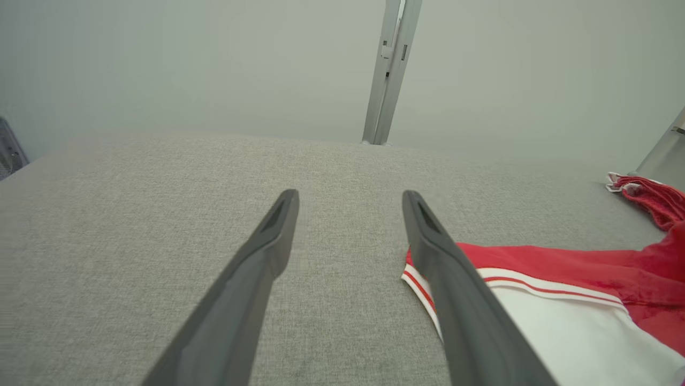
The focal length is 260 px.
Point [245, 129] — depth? 71.7 centimetres
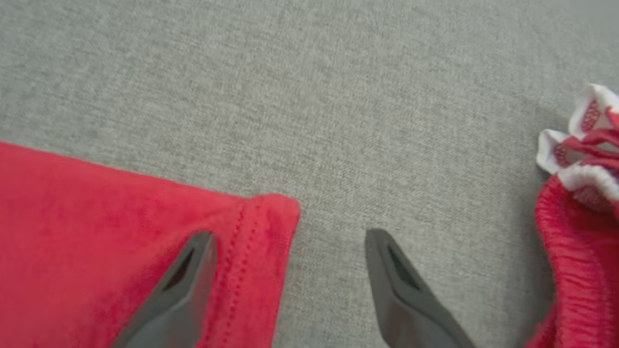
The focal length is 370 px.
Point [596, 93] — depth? 15.5 centimetres
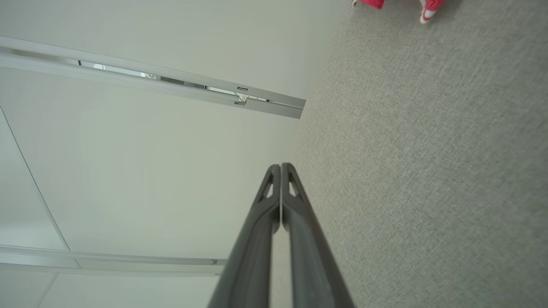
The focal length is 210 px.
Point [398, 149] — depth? 17.1 centimetres
